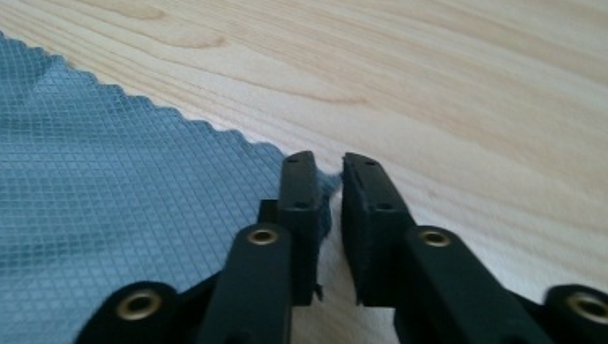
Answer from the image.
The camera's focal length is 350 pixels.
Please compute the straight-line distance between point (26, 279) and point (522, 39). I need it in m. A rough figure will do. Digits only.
0.20
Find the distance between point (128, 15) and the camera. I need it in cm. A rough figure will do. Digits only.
16
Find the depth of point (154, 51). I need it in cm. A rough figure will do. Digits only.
15
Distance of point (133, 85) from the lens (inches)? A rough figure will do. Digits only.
5
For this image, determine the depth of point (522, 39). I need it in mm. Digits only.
152
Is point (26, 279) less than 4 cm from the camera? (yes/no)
No
